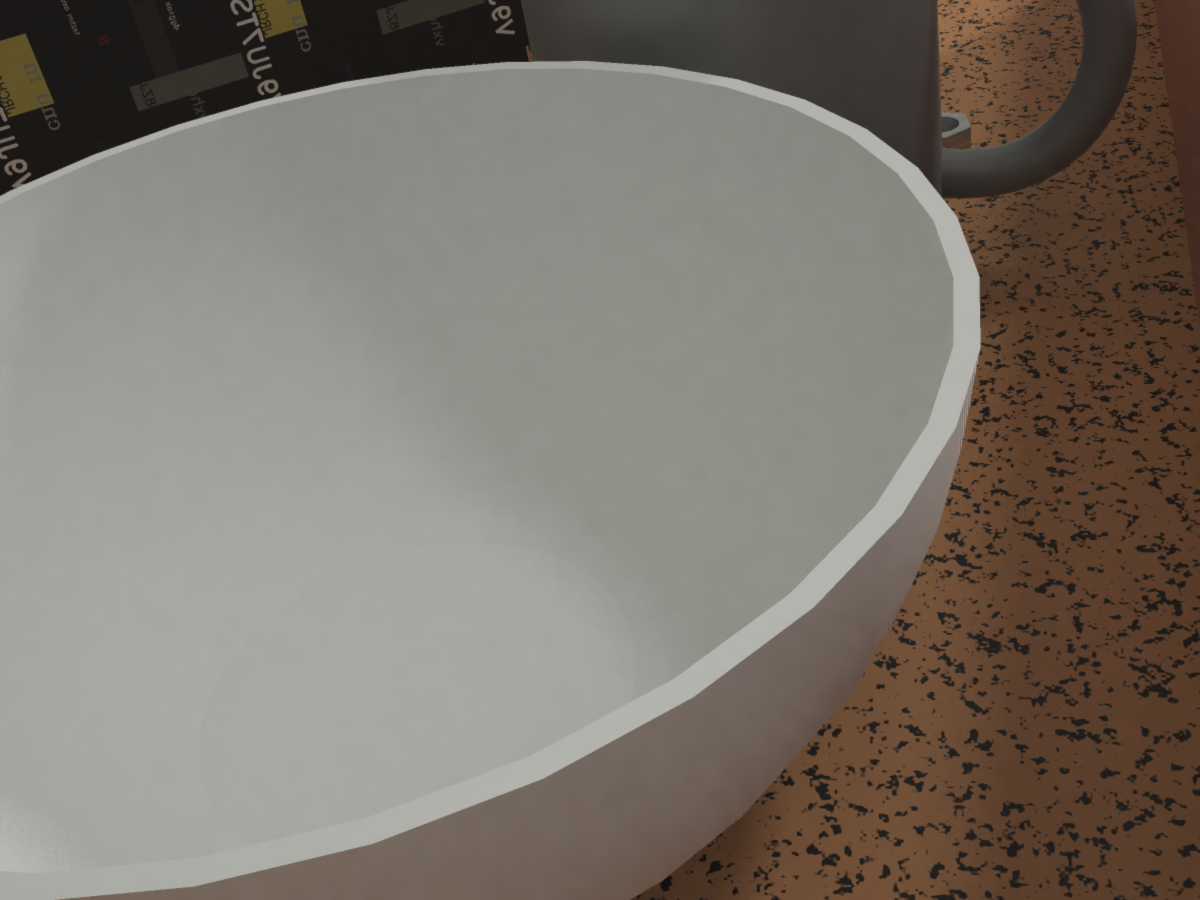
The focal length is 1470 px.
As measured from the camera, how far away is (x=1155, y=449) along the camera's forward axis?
255mm

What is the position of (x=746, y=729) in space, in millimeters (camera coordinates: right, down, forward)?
(14, 27, 141)

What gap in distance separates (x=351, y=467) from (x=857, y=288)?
0.10 m

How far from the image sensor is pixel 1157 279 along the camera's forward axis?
29.6 centimetres

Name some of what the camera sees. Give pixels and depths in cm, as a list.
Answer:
- bowl [456,480]: 26.9 cm

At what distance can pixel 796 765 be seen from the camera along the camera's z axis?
213 mm

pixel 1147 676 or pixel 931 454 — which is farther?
pixel 1147 676

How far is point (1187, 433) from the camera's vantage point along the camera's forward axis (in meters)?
0.26

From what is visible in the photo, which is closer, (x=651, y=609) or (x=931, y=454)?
(x=931, y=454)

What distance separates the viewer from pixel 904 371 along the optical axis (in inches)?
7.96

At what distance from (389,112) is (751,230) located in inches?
2.80

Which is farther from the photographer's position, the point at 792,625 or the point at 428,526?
the point at 428,526

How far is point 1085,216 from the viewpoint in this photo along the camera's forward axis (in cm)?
32.0

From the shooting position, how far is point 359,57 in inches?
15.02

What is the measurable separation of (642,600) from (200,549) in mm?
80

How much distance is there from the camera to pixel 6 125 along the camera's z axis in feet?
1.17

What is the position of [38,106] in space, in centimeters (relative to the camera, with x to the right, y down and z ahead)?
(-13.6, -8.3, 35.7)

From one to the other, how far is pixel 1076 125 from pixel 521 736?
164mm
